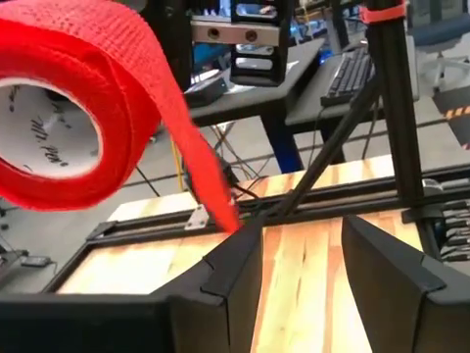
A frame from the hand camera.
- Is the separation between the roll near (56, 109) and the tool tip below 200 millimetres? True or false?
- True.
